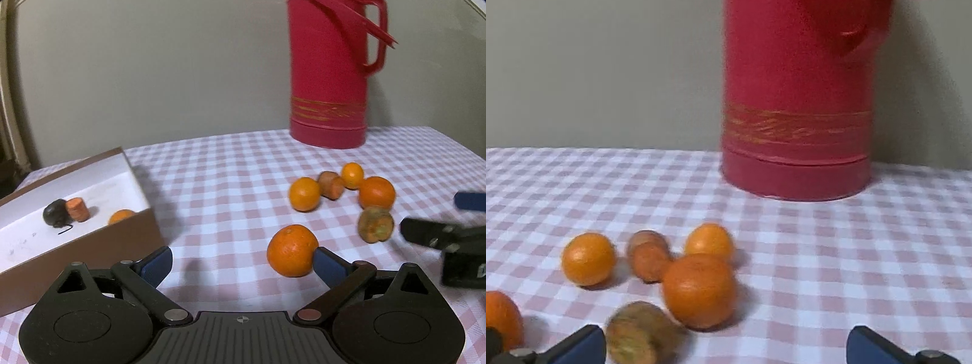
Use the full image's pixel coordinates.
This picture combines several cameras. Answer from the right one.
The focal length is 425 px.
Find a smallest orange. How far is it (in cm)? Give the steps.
Location: (710, 242)
Edge pixels: (687, 236), (734, 244)
Size in the image = sqrt((734 - 687)^2 + (244 - 236)^2) = 48 px
Real size: about 3.0 cm
Depth = focal length * real size / size in the image = 425 * 3.0 / 48 = 26.6 cm
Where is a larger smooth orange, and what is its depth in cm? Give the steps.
Location: (698, 291)
Edge pixels: (694, 254), (706, 330)
Size in the image = sqrt((706 - 694)^2 + (330 - 254)^2) = 77 px
Real size: about 4.1 cm
Depth = focal length * real size / size in the image = 425 * 4.1 / 77 = 22.6 cm
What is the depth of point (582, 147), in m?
0.554
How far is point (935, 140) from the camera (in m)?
0.471
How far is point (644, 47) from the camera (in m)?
0.480
